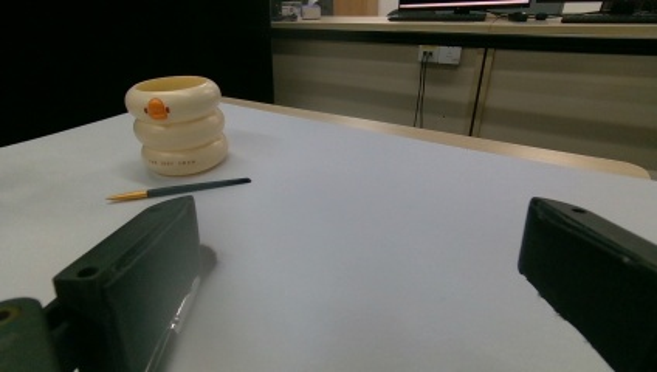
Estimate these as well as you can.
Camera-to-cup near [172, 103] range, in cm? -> 35.0 centimeters
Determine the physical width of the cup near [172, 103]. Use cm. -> 9.5 centimeters
